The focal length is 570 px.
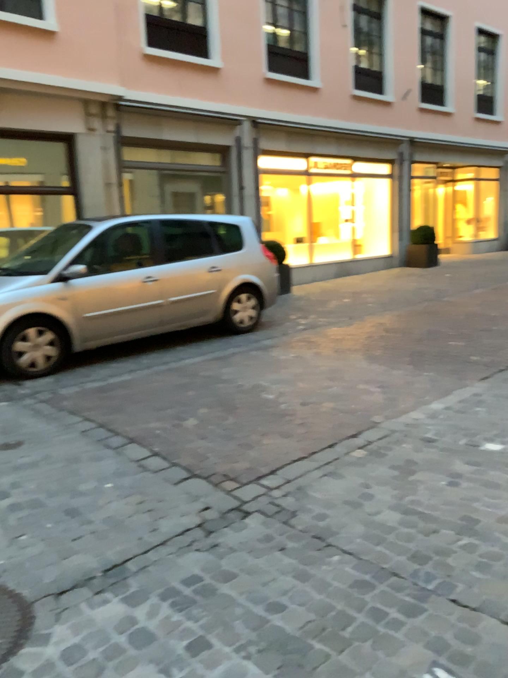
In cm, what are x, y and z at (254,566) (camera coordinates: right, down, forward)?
(0, 97, 233)

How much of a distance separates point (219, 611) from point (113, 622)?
0.38 metres

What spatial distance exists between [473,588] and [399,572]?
0.89ft

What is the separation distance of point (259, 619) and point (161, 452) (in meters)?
1.70

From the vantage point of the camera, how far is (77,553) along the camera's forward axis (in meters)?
2.51

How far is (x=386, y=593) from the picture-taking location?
2.10 metres

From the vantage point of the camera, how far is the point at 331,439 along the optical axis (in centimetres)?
369

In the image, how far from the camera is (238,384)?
490 cm

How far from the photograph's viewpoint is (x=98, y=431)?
157 inches

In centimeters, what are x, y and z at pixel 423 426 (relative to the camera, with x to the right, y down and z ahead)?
(115, 64, 382)

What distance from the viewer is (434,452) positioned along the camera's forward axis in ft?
11.0

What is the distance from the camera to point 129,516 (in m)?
2.81

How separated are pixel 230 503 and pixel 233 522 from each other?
19cm

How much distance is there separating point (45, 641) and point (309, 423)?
2.33 metres

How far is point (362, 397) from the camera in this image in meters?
4.47

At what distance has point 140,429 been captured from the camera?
13.1ft

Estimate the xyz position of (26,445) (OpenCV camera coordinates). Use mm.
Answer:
(-1510, 755, 3775)

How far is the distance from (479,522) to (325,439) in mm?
1289
